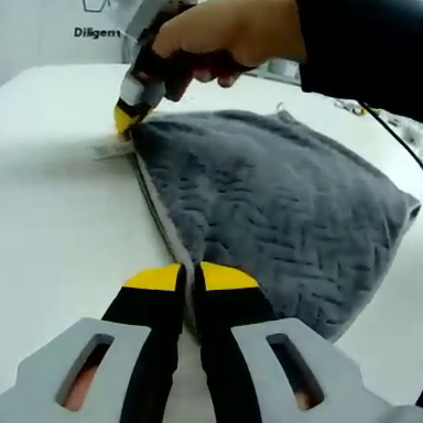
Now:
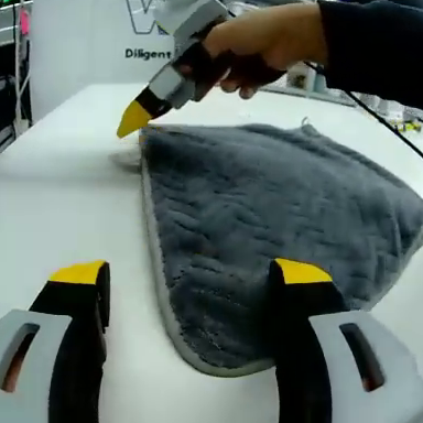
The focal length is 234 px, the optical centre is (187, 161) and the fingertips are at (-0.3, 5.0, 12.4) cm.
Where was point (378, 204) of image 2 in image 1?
[364, 195]
